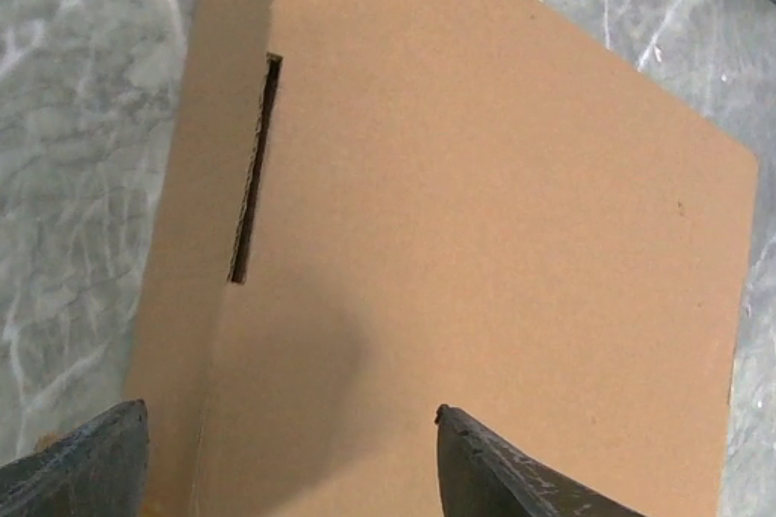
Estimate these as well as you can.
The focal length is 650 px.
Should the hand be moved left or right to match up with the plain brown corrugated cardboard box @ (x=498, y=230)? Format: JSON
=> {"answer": "right"}
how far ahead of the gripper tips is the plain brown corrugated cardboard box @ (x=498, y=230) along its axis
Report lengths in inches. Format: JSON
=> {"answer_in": 3.1}
